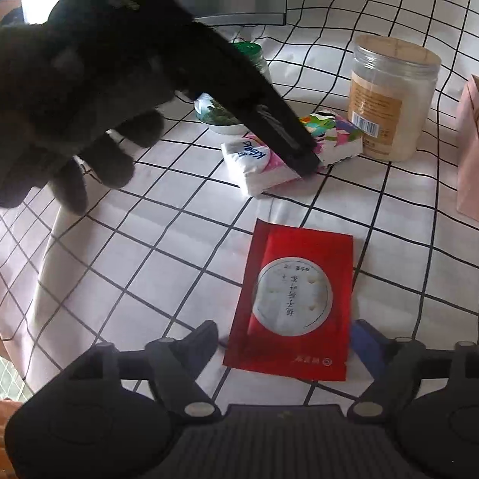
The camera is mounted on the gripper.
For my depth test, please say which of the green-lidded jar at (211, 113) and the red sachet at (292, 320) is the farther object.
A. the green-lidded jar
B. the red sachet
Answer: A
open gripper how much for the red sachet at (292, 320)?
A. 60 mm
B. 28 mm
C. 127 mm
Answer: A
